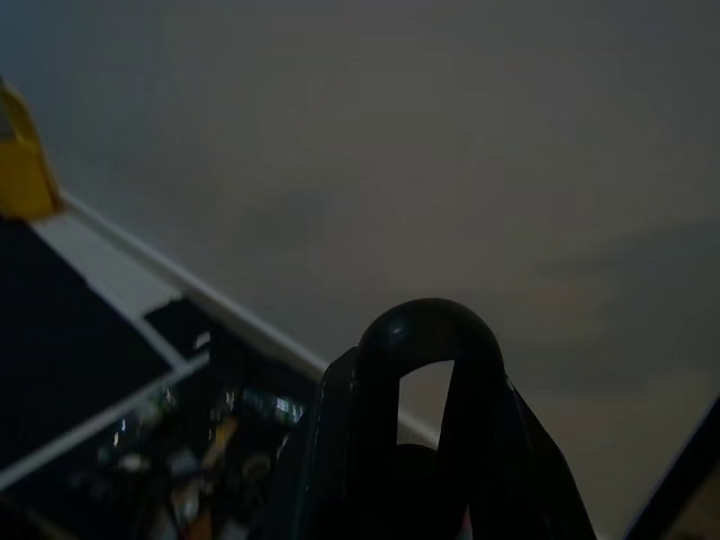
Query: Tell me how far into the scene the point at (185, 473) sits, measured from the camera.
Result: Roughly 35 inches from the viewpoint.
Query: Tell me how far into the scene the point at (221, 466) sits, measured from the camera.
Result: Roughly 36 inches from the viewpoint.
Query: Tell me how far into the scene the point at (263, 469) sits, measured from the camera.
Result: Roughly 36 inches from the viewpoint.
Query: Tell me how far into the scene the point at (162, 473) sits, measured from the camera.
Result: Roughly 35 inches from the viewpoint.
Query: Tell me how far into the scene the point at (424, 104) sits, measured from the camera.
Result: Roughly 23 inches from the viewpoint.
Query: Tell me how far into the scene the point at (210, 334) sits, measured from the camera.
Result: Roughly 49 inches from the viewpoint.
